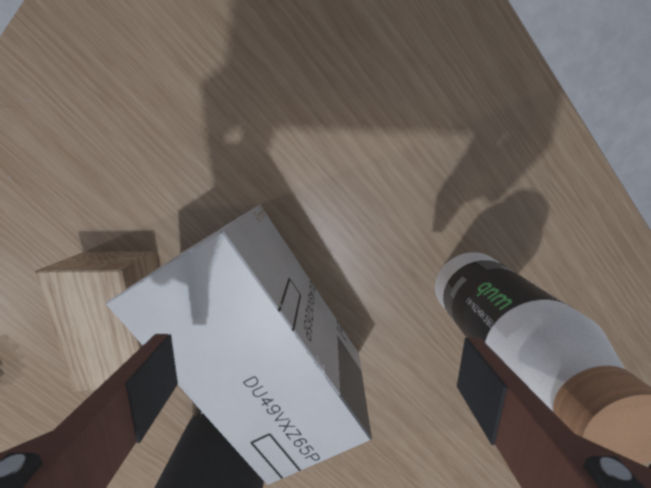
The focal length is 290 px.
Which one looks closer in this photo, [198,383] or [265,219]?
[198,383]

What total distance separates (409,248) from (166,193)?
0.524ft

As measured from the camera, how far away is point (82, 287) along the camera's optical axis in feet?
0.544

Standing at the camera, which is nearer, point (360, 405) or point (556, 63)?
point (360, 405)

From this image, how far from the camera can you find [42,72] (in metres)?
0.167

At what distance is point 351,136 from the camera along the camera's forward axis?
17.5 centimetres

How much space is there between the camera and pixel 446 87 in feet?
0.547

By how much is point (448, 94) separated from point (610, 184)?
0.117 meters

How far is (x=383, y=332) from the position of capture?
0.213 m

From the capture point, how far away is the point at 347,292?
0.204m

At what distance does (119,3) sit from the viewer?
0.157m

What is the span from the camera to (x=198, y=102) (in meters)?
0.170

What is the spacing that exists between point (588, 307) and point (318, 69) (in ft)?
0.781

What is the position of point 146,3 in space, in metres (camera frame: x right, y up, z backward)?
(-0.095, 0.128, -0.157)

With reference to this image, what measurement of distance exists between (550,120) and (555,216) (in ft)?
0.192

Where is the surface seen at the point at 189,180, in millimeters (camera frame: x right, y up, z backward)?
(-84, 39, -183)

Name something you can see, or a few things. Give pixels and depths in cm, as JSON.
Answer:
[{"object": "bottle", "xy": [550, 352], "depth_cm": 11.1}, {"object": "block", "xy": [87, 312], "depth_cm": 17.0}, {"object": "box", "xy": [254, 347], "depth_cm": 13.6}]

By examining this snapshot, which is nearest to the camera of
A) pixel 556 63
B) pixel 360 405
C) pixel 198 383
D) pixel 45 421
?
pixel 198 383
